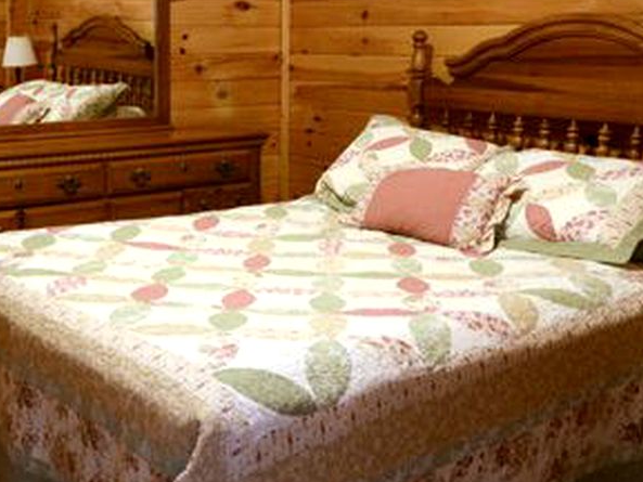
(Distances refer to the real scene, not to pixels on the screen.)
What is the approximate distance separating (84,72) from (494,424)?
99.7 inches

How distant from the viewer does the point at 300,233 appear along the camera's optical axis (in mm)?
2781

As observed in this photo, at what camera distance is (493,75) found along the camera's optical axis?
3318 mm

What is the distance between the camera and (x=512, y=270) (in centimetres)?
238

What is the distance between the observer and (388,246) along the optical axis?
2.65 meters

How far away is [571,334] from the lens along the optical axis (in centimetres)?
203

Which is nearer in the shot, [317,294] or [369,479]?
[369,479]

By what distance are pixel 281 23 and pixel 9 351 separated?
107 inches

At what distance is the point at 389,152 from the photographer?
3.09 m

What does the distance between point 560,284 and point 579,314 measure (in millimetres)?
161

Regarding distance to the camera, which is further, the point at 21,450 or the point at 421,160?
the point at 421,160

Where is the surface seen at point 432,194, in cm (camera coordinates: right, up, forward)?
(31, 13, 271)

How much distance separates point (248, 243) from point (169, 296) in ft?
1.96

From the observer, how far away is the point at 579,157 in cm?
276

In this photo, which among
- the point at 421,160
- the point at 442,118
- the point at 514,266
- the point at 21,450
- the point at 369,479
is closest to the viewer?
the point at 369,479

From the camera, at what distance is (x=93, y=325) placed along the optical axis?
187 cm

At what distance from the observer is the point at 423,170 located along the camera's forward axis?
282 cm

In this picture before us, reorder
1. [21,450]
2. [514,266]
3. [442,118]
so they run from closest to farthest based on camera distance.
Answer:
[21,450]
[514,266]
[442,118]

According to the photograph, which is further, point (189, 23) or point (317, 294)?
point (189, 23)

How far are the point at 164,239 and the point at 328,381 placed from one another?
108cm

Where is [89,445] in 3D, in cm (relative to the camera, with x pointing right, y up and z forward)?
(-44, -39, 179)

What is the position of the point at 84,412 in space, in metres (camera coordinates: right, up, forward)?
(-0.46, -0.33, 1.80)

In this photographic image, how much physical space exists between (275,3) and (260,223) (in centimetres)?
183
